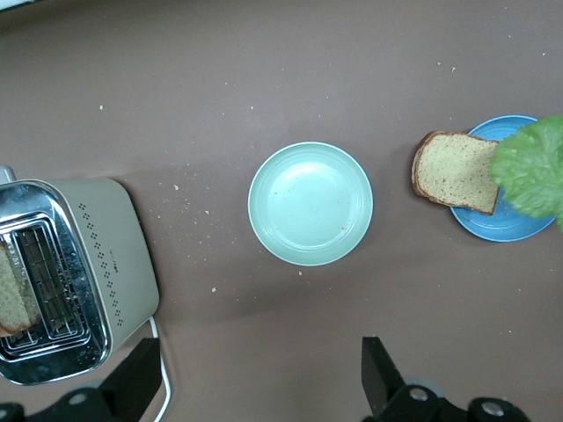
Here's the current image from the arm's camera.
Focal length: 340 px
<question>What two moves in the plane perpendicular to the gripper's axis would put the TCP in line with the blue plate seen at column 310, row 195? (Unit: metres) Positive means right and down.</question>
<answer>(0.052, -0.059)</answer>
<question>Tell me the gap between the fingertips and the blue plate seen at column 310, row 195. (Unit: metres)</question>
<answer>0.408</answer>
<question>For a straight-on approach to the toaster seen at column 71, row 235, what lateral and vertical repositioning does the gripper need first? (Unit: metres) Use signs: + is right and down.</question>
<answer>(-0.239, -0.018)</answer>
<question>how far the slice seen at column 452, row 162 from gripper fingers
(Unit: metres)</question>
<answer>0.448</answer>
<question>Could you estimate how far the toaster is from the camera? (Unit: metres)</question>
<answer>0.395</answer>
